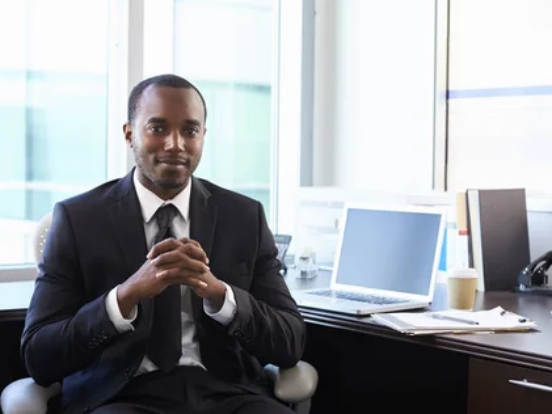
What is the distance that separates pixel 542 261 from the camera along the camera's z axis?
9.77ft

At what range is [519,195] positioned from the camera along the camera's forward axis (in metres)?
3.08

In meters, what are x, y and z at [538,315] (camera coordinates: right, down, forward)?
(0.67, 0.27, 2.58)

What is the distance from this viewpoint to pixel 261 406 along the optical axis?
2272 millimetres

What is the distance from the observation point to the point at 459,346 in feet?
7.38

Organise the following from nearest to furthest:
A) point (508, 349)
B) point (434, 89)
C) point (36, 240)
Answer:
point (508, 349) < point (36, 240) < point (434, 89)

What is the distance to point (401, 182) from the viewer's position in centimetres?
372

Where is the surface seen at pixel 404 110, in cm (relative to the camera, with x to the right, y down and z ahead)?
(47, -35, 371)

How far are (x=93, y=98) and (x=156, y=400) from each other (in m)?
1.43

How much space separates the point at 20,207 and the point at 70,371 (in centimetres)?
112

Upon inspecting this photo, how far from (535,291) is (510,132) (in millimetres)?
605

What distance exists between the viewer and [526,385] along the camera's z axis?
2.10 meters

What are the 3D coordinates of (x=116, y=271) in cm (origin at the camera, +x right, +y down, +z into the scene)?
(-36, 15, 231)

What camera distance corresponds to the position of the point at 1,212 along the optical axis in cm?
317

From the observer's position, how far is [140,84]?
2.50 metres

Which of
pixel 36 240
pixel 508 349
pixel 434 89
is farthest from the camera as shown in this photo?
pixel 434 89

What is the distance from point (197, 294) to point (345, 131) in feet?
6.11

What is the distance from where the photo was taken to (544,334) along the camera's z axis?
231 centimetres

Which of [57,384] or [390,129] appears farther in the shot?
[390,129]

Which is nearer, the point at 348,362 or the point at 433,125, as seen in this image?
the point at 348,362

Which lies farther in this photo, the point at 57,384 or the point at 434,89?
the point at 434,89

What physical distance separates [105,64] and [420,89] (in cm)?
110

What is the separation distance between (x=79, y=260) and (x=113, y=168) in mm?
1159
